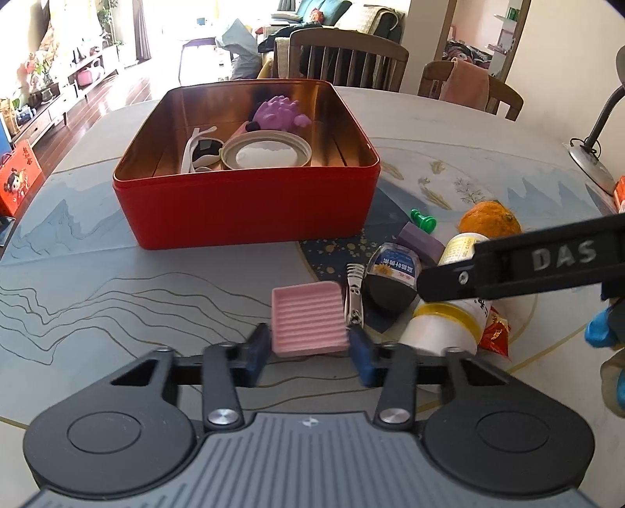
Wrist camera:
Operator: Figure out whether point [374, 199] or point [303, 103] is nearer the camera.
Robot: Point [374, 199]
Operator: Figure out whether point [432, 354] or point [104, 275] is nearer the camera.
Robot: Point [432, 354]
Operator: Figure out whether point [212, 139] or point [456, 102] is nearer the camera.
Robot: Point [212, 139]
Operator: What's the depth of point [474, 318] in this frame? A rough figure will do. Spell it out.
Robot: Fourteen centimetres
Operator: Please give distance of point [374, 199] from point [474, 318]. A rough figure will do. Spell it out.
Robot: Fifteen centimetres
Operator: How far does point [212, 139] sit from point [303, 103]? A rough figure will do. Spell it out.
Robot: Eleven centimetres
